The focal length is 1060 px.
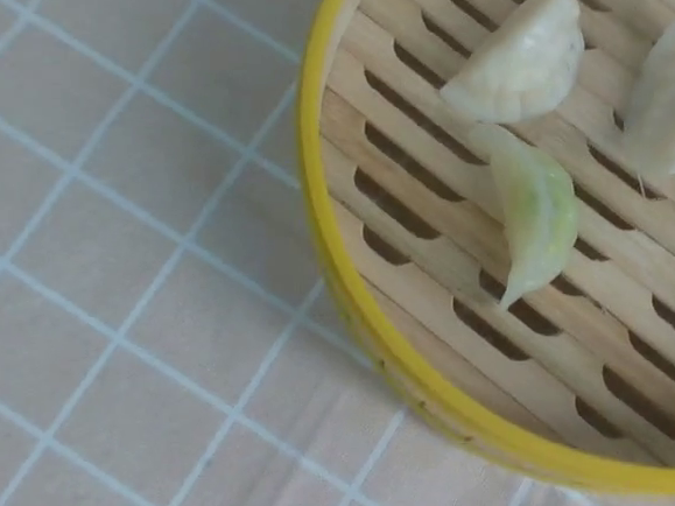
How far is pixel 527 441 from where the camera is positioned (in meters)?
0.286

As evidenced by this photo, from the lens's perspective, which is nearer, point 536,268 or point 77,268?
point 536,268

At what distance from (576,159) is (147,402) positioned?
0.165 meters

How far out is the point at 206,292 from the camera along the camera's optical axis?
36.9 cm

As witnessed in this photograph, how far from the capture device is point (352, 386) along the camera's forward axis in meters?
0.360

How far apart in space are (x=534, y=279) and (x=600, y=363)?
0.109 ft

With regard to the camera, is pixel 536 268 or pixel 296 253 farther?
pixel 296 253

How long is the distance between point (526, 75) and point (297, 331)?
116 millimetres

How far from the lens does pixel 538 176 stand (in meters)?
0.326

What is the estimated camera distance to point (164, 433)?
0.362 metres

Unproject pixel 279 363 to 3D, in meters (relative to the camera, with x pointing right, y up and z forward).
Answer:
(-0.020, -0.037, 0.364)

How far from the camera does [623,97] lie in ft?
1.142

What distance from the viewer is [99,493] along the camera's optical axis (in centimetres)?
35.9

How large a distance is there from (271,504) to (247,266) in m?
0.080

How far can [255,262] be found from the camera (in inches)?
14.56

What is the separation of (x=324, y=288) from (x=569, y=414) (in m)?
0.096

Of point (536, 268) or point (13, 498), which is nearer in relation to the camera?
point (536, 268)

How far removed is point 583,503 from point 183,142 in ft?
0.608

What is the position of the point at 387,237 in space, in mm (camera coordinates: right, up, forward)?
(16, 5, 335)

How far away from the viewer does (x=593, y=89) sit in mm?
349

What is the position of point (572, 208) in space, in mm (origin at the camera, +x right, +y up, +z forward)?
(74, 14, 330)
